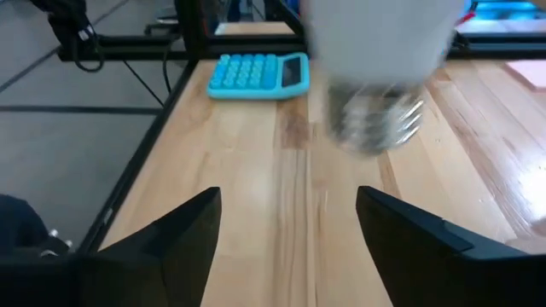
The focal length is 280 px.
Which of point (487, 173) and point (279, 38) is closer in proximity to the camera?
point (487, 173)

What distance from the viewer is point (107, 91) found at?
6.156ft

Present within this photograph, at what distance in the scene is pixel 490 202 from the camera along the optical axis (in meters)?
0.28

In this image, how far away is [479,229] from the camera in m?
0.26

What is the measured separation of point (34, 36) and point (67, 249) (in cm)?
316.7

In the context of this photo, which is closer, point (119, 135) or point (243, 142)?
point (243, 142)

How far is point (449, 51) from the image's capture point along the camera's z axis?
1.602 ft

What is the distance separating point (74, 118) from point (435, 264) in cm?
205.5

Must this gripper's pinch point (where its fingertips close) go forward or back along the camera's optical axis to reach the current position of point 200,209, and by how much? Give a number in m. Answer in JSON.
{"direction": "back", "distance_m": 0.025}

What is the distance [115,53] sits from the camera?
546mm

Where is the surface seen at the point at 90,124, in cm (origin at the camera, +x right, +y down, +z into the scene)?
(-107.8, -16.9, 163.8)

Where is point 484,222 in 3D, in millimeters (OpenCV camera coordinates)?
(206, 66, 265)

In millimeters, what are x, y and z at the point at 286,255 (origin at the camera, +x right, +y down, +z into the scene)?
(14, 92, 249)

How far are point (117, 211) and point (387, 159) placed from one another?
30.8cm

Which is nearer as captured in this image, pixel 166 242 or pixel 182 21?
pixel 166 242

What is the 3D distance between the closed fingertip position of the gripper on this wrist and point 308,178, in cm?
20.5

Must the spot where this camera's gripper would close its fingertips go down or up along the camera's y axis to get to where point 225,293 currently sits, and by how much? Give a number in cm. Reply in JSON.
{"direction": "down", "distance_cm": 9.7}

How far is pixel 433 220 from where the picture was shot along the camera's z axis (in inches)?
2.94

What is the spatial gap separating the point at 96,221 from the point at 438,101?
1.530 ft

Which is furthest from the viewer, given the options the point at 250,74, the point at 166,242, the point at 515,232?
the point at 250,74

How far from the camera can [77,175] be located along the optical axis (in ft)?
4.48

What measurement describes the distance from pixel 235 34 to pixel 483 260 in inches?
22.88

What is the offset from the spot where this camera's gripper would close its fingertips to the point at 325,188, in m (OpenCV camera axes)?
(0.048, 0.020, 0.192)

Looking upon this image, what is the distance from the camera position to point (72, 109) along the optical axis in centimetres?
176.5

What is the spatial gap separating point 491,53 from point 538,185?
12.15 inches

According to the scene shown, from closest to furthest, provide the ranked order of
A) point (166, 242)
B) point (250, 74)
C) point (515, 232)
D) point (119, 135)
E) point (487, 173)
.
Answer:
point (166, 242), point (515, 232), point (487, 173), point (250, 74), point (119, 135)

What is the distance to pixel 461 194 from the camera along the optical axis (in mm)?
288
